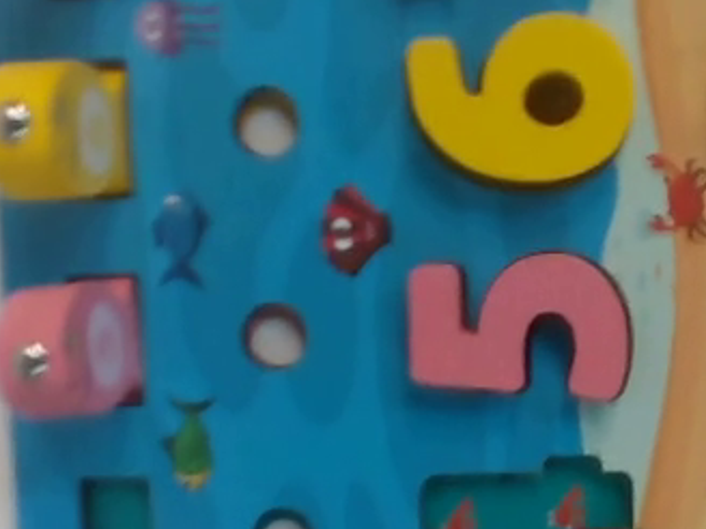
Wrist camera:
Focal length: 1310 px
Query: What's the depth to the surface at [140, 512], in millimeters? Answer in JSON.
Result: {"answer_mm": 241}
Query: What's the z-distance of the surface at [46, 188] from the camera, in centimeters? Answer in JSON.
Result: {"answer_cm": 21.0}
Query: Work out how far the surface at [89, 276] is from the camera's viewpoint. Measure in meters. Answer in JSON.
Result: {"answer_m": 0.241}
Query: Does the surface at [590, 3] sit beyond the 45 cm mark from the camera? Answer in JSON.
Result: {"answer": false}
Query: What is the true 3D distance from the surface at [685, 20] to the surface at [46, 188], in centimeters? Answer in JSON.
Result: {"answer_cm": 10.8}
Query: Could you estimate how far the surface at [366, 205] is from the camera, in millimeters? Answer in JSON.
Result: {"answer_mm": 230}
